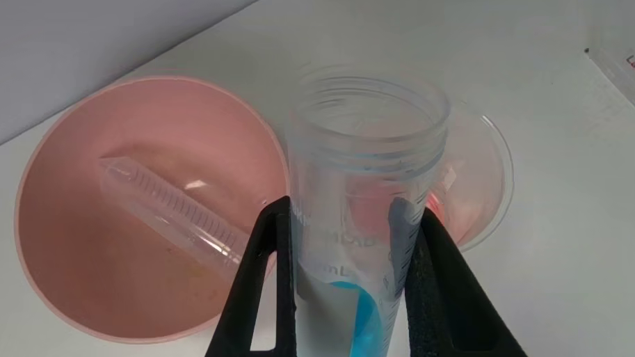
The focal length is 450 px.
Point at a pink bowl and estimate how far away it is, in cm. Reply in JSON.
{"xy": [117, 281], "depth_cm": 28.3}
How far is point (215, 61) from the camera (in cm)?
34.4
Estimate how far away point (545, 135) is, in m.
0.318
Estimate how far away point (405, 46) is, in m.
0.340
